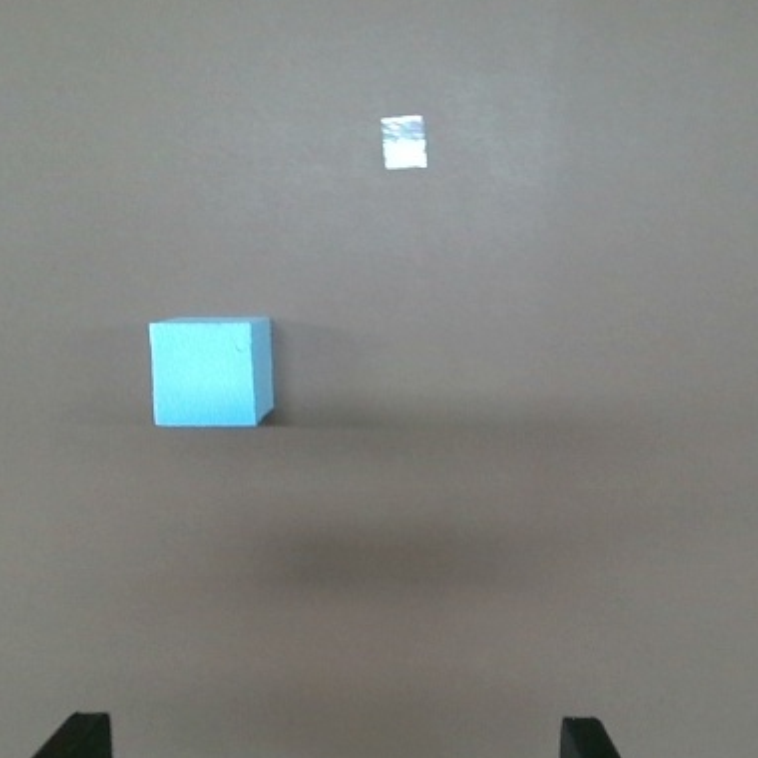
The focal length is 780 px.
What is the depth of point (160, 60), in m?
0.459
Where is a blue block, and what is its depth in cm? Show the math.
Position in the image: (210, 364)
Edge pixels: (211, 320), (211, 425)
Size in pixels = 425 - 320 = 105 px
Actual size ≈ 6.1 cm
Distance = focal length · actual size / size in pixels = 780 · 6.1 / 105 = 45.3 cm
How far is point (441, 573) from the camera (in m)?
0.526
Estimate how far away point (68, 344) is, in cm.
50.0
